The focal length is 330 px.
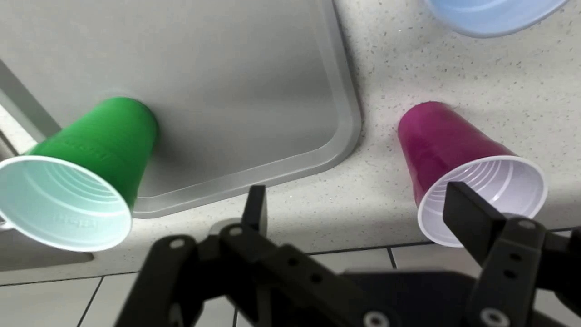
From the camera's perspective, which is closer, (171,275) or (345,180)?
(171,275)

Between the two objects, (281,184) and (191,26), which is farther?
(281,184)

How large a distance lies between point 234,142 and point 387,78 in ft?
0.538

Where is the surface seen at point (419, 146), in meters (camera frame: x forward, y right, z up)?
(0.280, 0.106, 0.011)

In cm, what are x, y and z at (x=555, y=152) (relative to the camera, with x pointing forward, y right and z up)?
(36.5, 28.9, 0.8)

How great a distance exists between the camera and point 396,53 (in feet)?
0.973

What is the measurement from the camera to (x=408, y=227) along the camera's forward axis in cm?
43.0

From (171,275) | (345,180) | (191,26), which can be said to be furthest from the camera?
(345,180)

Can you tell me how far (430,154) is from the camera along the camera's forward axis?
0.260 metres

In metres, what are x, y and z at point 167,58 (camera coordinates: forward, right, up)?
(0.291, -0.111, 0.089)

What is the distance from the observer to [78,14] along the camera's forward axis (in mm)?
268

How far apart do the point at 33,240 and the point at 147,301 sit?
46.2cm

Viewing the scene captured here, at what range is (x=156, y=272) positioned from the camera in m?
0.093

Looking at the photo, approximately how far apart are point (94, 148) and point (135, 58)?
100mm

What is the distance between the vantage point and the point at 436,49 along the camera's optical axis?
29.5 centimetres

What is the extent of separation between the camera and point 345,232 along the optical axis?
1.422 ft

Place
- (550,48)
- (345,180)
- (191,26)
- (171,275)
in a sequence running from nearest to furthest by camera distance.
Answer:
(171,275)
(191,26)
(550,48)
(345,180)

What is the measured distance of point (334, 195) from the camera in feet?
1.298

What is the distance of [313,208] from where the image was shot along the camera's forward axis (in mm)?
407

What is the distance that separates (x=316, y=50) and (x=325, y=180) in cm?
15.2

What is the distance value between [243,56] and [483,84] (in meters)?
0.227

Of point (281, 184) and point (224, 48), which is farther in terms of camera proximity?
point (281, 184)

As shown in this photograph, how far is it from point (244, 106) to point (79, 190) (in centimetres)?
16.1
